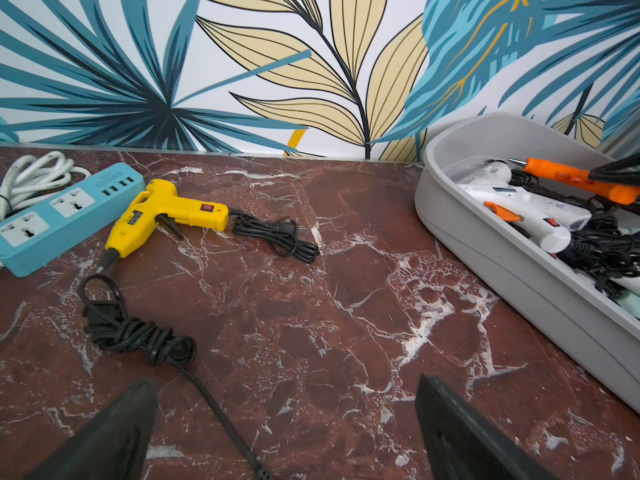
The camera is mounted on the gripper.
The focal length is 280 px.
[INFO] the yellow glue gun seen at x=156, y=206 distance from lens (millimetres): 333
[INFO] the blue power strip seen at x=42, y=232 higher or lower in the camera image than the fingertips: higher
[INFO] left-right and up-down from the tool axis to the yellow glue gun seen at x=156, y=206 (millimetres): 155 left and 35 down
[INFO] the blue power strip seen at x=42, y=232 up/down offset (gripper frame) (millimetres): 39 down
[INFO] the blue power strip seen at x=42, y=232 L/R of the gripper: left
